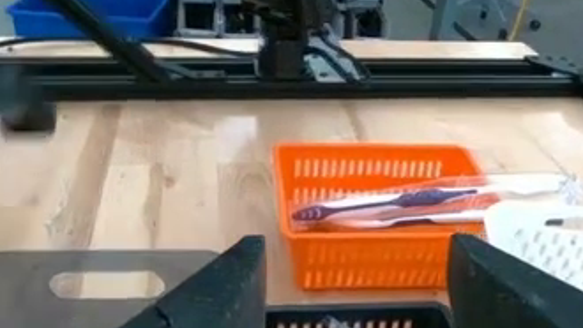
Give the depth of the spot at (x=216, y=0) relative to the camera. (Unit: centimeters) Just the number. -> 213.1
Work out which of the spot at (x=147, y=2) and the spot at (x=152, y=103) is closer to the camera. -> spot at (x=152, y=103)
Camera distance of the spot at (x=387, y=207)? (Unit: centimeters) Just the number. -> 40.2
